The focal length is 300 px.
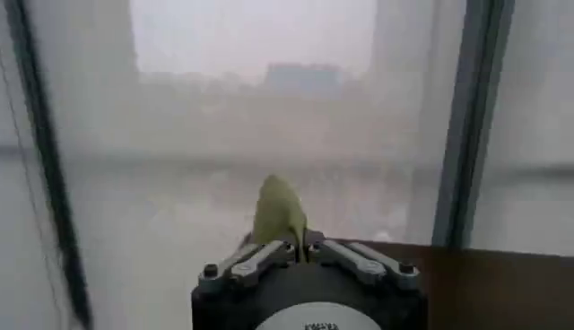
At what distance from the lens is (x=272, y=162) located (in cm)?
48.5

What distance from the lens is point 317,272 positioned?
135 mm

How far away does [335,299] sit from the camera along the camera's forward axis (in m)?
0.12

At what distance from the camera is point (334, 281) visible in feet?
0.42

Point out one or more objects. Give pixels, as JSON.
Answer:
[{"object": "clothes", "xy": [279, 212]}]

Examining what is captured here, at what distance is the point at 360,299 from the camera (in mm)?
118

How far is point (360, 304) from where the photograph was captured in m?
0.12
